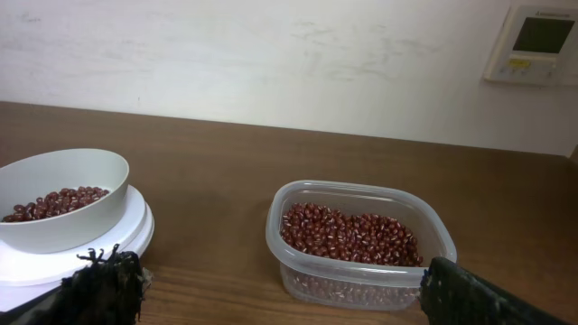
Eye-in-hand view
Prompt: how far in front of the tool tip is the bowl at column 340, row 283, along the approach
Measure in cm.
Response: 10.4 cm more.

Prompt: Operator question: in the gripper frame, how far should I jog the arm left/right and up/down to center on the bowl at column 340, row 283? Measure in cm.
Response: To line the gripper up with the bowl at column 340, row 283 in its own frame, it should move 4.3 cm to the right and 11.9 cm down.

